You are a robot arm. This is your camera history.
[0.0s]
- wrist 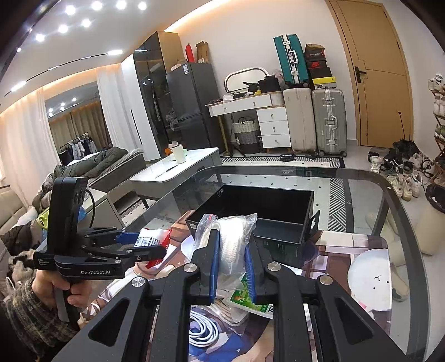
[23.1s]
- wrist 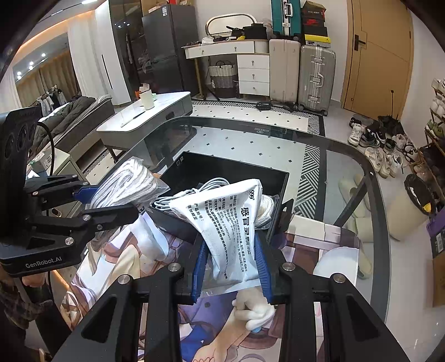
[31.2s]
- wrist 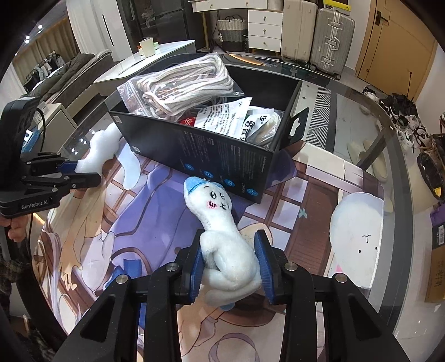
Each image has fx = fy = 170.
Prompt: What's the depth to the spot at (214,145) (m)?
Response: That's 0.11 meters.

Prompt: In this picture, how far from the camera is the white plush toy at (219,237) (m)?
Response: I'd say 0.10 meters.

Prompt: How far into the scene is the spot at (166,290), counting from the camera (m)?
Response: 0.06 meters or so.

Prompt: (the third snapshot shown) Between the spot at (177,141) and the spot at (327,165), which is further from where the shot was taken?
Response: The spot at (327,165), it's more distant.

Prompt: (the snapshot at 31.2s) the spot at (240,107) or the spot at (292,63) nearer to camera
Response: The spot at (240,107) is closest.

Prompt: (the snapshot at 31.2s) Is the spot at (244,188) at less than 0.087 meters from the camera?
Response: nope

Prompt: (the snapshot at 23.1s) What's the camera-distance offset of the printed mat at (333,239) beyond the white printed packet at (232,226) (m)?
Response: My estimate is 0.11 meters.

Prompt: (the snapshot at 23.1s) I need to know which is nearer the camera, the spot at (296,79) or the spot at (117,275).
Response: The spot at (117,275) is in front.

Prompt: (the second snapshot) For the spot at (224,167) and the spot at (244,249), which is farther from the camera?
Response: It would be the spot at (224,167).

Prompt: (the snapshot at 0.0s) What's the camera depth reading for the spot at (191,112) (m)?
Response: Around 2.13 meters.

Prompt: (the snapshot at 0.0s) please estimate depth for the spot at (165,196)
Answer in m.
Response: 0.55 meters.

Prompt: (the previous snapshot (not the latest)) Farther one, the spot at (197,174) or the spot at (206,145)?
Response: The spot at (206,145), it's more distant.

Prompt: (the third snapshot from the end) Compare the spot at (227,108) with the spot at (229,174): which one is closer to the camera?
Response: Going with the spot at (229,174).

